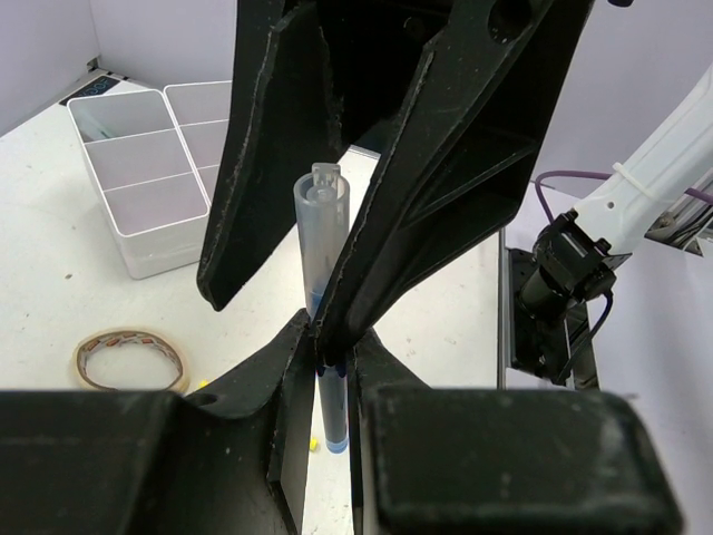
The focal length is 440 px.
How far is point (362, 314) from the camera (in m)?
0.103
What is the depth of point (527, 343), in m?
0.522
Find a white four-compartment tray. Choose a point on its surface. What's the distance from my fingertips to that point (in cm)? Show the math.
Where the fingertips would meet: pixel (332, 320), depth ≈ 14.9 cm
White four-compartment tray: pixel (152, 144), depth ≈ 46.9 cm
Ahead = object depth - fingertip depth = 46.9 - 14.9 = 32.0 cm
Right of the fingertips ≈ -20.6 cm
Down from the fingertips ≈ -15.4 cm
Distance = √(ahead² + right² + down²) = √(32.0² + (-20.6)² + (-15.4)²) = 41.1 cm
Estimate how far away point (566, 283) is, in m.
0.473
